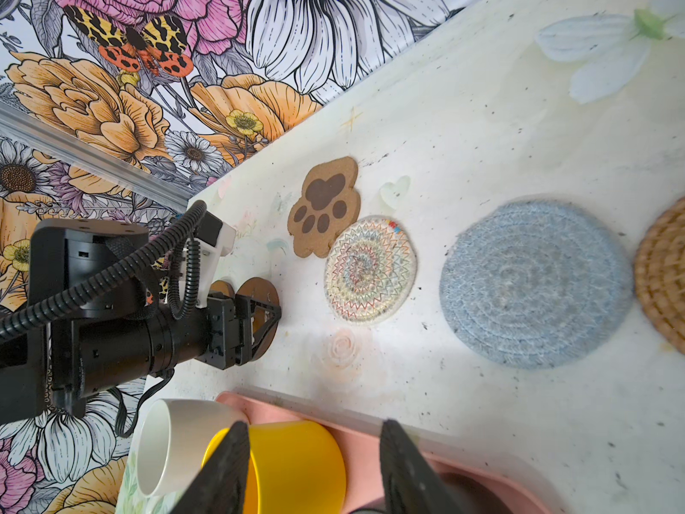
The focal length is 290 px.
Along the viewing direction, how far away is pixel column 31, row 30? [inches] 14.8 inches
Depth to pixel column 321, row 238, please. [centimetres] 34.6 centimetres
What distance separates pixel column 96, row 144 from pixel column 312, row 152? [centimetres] 53.1 centimetres
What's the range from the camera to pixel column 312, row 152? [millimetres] 420 millimetres
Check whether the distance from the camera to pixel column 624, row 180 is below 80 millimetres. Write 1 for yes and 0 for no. 0
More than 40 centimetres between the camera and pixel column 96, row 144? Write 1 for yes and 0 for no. 1
